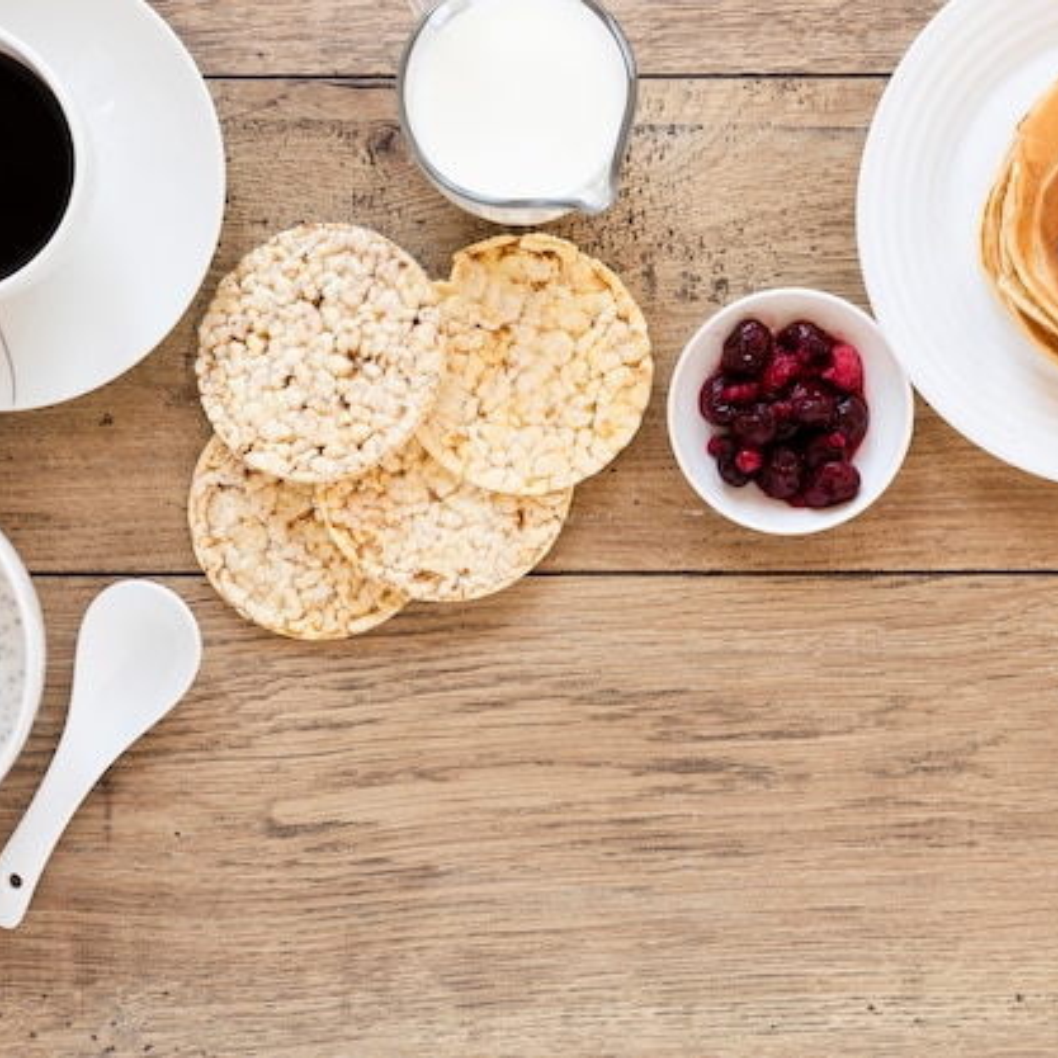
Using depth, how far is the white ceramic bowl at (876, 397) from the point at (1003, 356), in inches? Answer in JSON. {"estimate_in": 1.8}
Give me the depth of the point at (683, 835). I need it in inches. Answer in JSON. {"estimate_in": 36.8}
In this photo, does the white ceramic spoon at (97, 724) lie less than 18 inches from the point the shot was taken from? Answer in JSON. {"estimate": false}
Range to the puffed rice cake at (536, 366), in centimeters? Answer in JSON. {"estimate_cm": 90.8}
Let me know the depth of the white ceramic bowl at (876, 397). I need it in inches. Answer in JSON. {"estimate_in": 35.6}
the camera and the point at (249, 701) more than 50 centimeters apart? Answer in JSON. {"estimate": true}
